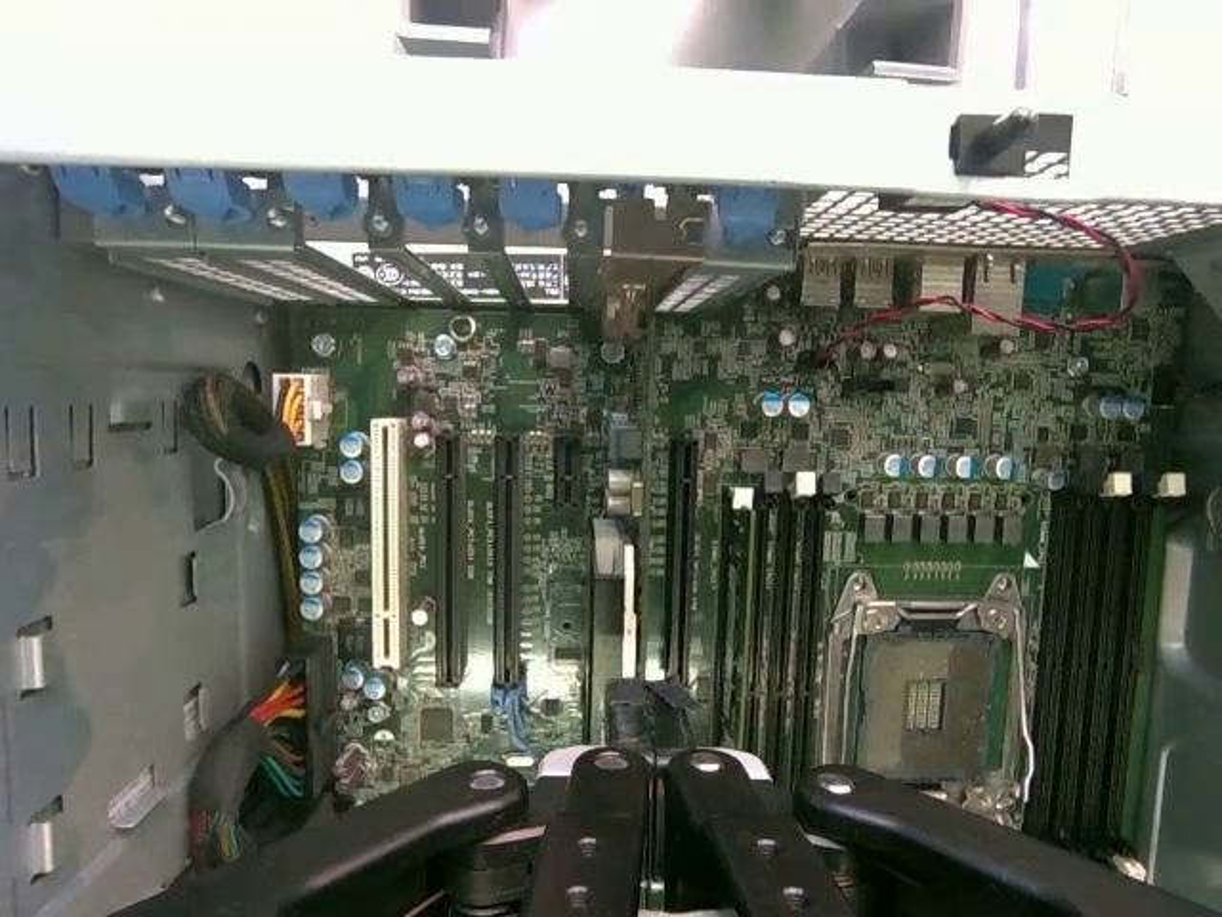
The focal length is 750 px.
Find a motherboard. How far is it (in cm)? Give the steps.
Location: (753, 505)
Opposite edges: (302, 522), (1151, 546)
Span in the image = √((1151 − 302)² + (546 − 522)²) = 849 px
Actual span ≈ 30.9 cm
Distance from the camera = focal length × actual span / span in the image = 750 × 30.9 / 849 = 27.3 cm
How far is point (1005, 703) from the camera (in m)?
0.283
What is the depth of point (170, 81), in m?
0.108
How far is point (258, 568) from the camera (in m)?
0.251
